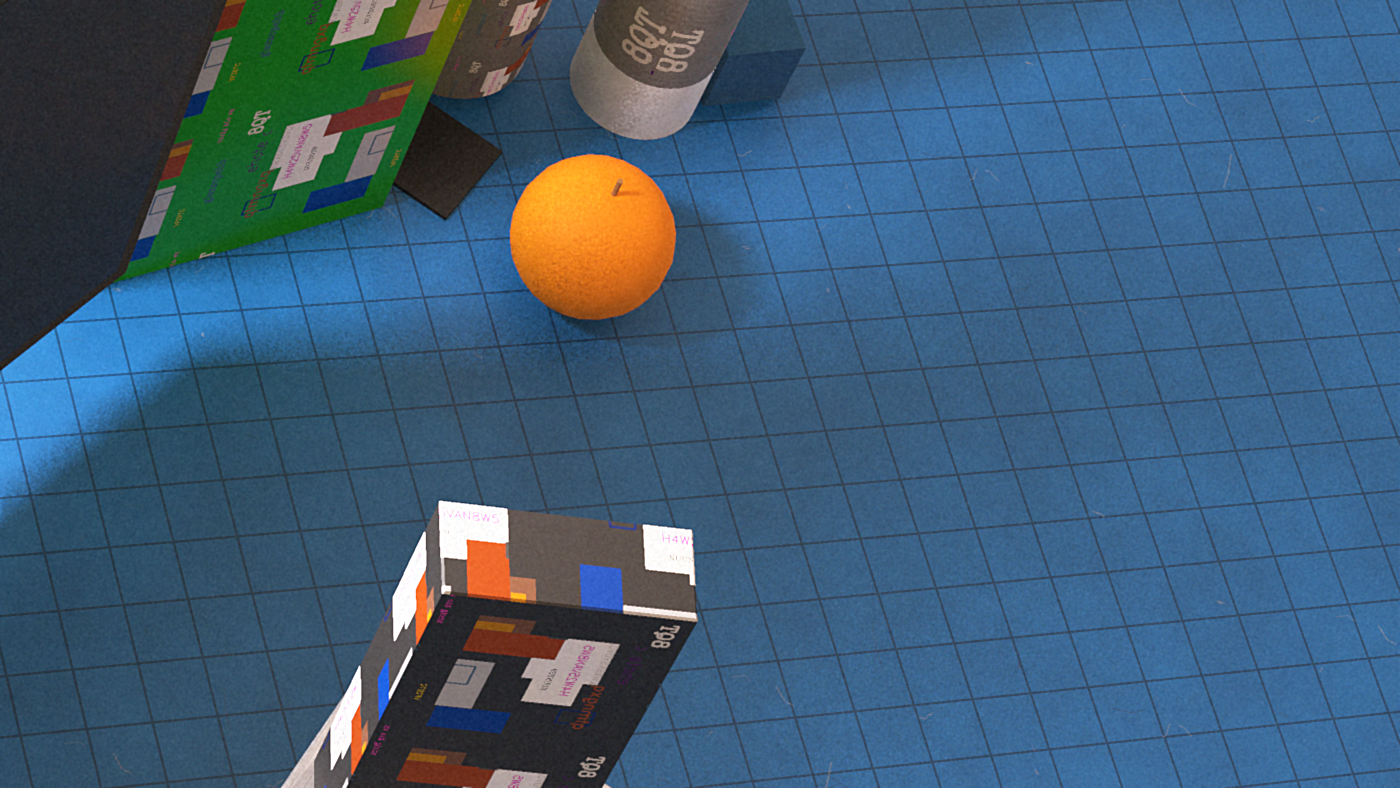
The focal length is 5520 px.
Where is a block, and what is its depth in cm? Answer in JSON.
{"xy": [757, 56], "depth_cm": 249.8}
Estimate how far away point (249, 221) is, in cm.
238.6
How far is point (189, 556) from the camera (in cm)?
230.9
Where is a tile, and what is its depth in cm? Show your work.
Position in the image: (443, 162)
Edges: (410, 143), (473, 185)
Size in pixels = √((473 - 410)² + (185 - 143)²) = 76 px
Actual size ≈ 3.4 cm
Depth = focal length · actual size / size in pixels = 5520 · 3.4 / 76 = 246.9 cm
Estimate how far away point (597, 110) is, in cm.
249.2
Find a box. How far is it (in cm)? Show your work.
Position in the image: (514, 653)
Edges: (371, 643), (665, 677)
Size in pixels = √((665 - 371)² + (677 - 643)²) = 296 px
Actual size ≈ 10.7 cm
Depth = focal length · actual size / size in pixels = 5520 · 10.7 / 296 = 199.5 cm
